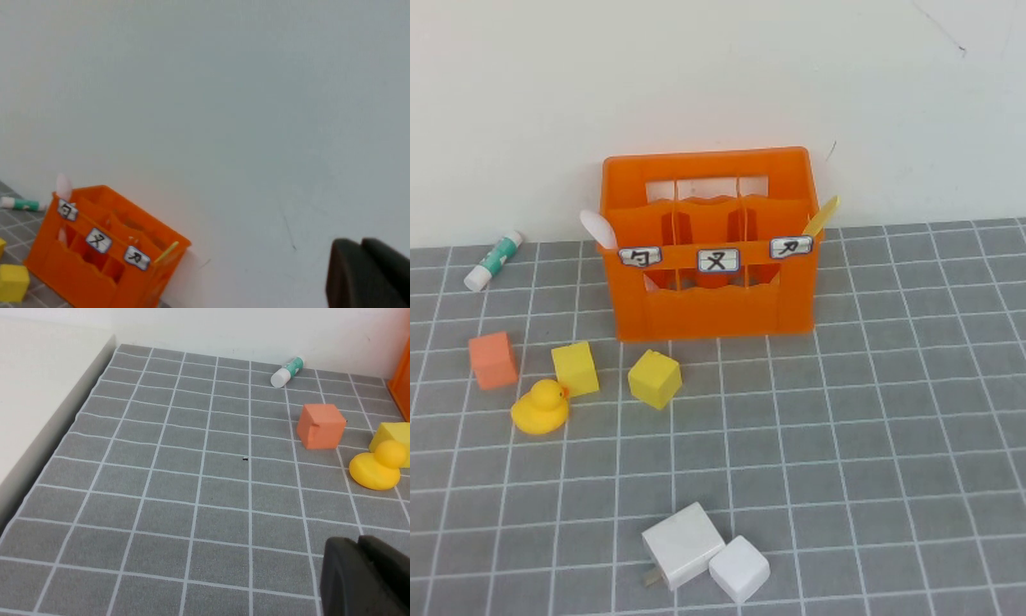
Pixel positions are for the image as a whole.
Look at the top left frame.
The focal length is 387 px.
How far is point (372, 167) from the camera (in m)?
0.574
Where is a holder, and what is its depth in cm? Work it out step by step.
Location: (96, 256)
Edges: (43, 221), (165, 286)
Span in pixels = √((165 - 43)² + (286 - 221)²) = 138 px
Physical span ≈ 21.5 cm
Depth = focal length × physical span / span in pixels = 387 × 21.5 / 138 = 60.3 cm
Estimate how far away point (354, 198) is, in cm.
58.7
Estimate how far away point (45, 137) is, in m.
0.743
